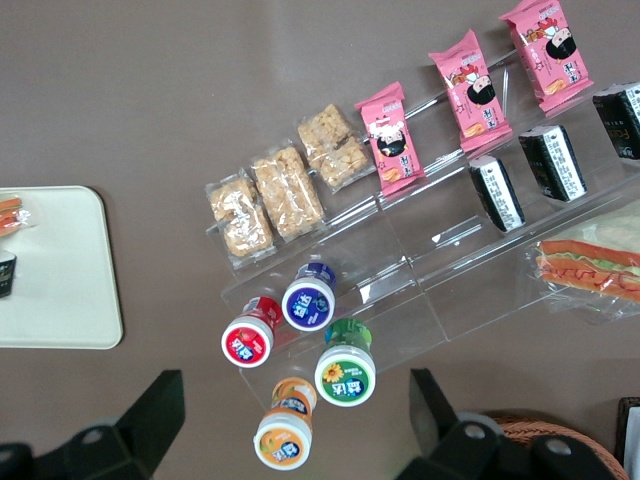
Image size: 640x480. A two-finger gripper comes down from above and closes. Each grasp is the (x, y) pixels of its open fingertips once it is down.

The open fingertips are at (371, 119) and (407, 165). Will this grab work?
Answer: No

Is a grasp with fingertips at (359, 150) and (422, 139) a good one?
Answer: Yes

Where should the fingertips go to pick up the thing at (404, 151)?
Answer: [[363, 151], [415, 133]]

